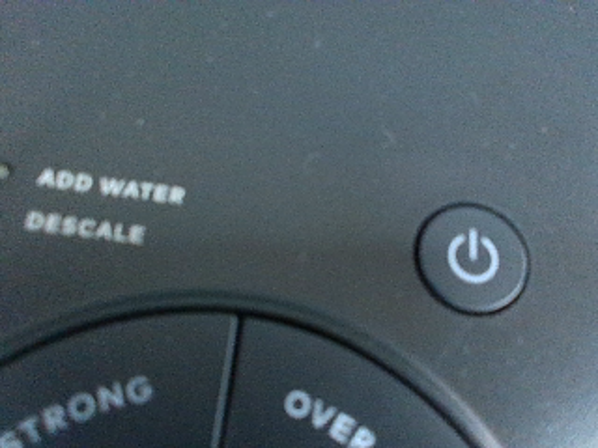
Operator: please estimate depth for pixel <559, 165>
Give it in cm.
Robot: 6.6 centimeters
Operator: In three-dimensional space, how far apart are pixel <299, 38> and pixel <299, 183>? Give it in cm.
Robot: 1.9 centimeters
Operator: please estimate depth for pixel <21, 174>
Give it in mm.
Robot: 59 millimeters
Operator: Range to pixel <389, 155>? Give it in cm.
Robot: 6.4 centimeters
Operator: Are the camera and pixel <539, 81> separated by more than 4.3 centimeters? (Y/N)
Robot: Y
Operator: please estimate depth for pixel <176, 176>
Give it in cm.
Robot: 6.1 centimeters
